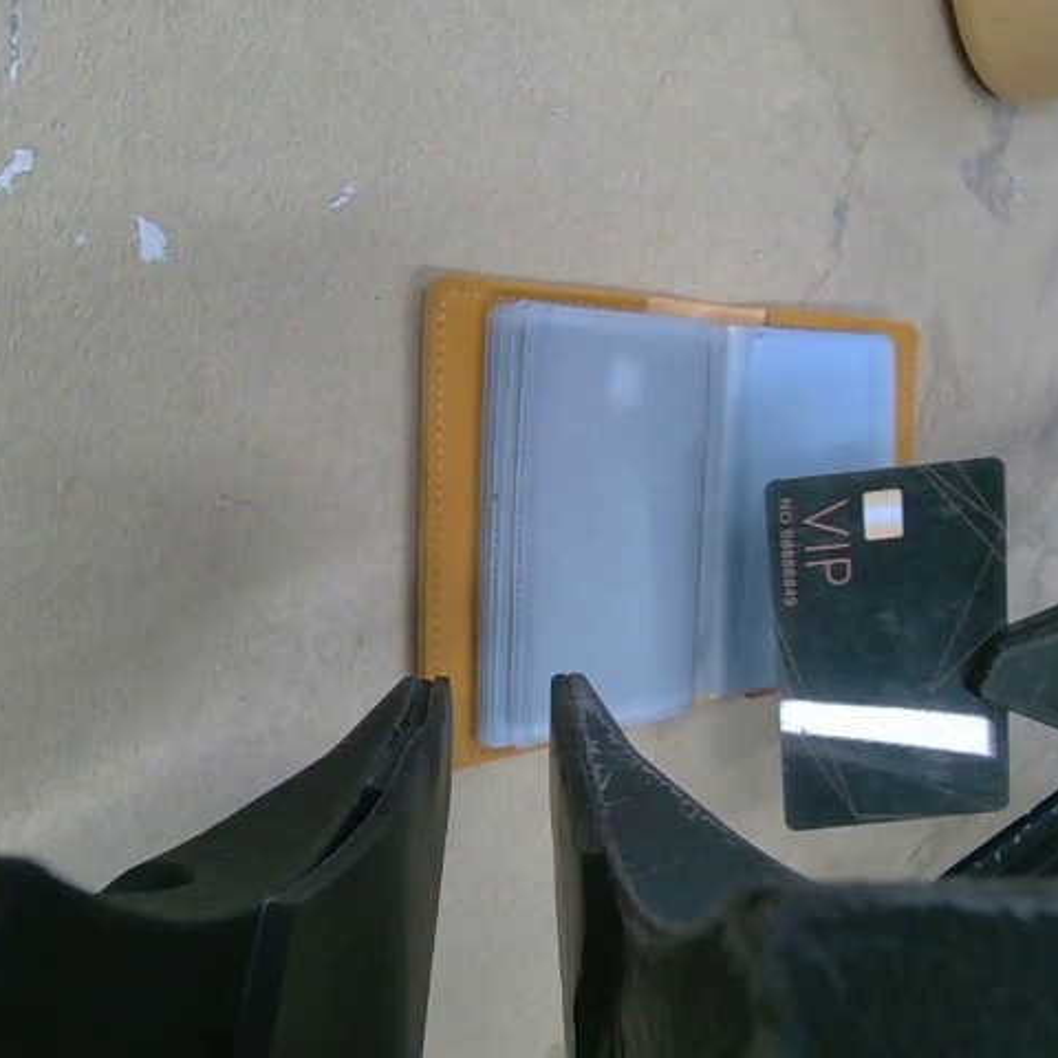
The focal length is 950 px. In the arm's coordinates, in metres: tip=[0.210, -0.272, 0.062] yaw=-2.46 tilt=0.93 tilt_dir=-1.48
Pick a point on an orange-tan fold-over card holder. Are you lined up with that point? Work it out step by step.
Orange-tan fold-over card holder: at (466, 296)
Spot straight below the gripper: (348, 640)
Offset right in the image ≈ 0.023 m
Offset up in the image ≈ 0.069 m
Image right, in the arm's axes = (cos(yaw), sin(yaw)) = (cos(-2.46), sin(-2.46)) = (-0.777, -0.630)
Image up, in the arm's axes = (-sin(yaw), cos(yaw)) = (0.630, -0.777)
Move = offset right × image right + offset up × image up = 0.023 × (-0.777, -0.630) + 0.069 × (0.630, -0.777) = (0.026, -0.068) m
Target = tip + move = (0.210, -0.272) + (0.026, -0.068) = (0.236, -0.340) m
Length of the move = √(0.026² + (-0.068)²) = 0.073 m
Lined up (within 0.02 m)? 0.073 ≥ 0.02, so no
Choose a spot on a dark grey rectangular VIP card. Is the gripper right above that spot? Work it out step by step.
Dark grey rectangular VIP card: at (887, 538)
Spot straight below the gripper: (348, 640)
Offset right in the image ≈ 0.110 m
Offset up in the image ≈ 0.018 m
Image right, in the arm's axes = (cos(yaw), sin(yaw)) = (cos(-2.46), sin(-2.46)) = (-0.777, -0.630)
Image up, in the arm's axes = (-sin(yaw), cos(yaw)) = (0.630, -0.777)
Move = offset right × image right + offset up × image up = 0.110 × (-0.777, -0.630) + 0.018 × (0.630, -0.777) = (-0.074, -0.083) m
Target = tip + move = (0.210, -0.272) + (-0.074, -0.083) = (0.136, -0.355) m
Length of the move = √((-0.074)² + (-0.083)²) = 0.111 m
Lined up (within 0.02 m)? 0.111 ≥ 0.02, so no
